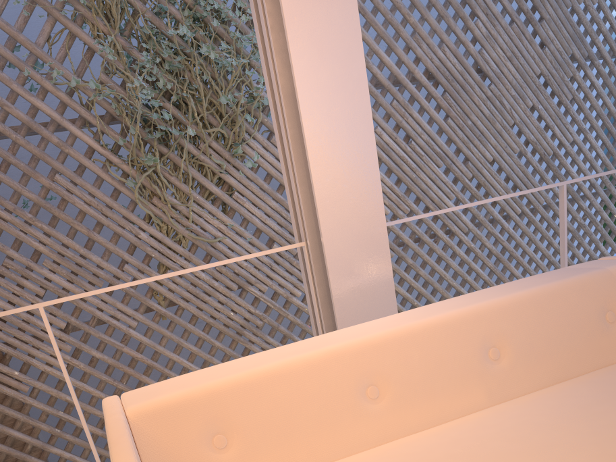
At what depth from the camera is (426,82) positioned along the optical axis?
336 cm

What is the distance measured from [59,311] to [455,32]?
2444mm

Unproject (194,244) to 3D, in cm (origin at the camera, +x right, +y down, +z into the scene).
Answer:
(-53, 6, 277)

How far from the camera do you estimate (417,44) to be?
3.36 meters

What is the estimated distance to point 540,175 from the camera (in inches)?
148

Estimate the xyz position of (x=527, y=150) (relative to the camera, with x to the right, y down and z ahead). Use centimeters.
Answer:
(127, -42, 368)

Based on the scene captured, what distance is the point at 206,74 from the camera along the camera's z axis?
2765mm

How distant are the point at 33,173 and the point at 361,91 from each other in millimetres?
1662

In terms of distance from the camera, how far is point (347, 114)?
1251 mm

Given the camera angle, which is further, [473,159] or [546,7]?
[546,7]

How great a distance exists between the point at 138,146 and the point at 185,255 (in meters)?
0.46

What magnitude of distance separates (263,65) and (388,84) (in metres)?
1.99

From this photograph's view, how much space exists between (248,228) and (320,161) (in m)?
3.08

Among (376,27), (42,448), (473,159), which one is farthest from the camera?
(473,159)

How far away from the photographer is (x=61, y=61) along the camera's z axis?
259cm

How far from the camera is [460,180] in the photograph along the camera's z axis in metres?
3.46

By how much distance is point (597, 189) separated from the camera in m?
3.98

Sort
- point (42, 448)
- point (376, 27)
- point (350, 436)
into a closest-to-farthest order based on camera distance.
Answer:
point (350, 436)
point (42, 448)
point (376, 27)

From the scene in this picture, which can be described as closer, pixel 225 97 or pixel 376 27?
pixel 225 97

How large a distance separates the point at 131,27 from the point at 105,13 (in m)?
0.10

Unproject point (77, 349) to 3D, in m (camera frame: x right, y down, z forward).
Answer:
(-1.03, 0.49, 2.46)

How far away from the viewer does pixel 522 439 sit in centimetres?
68

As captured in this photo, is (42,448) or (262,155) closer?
(42,448)
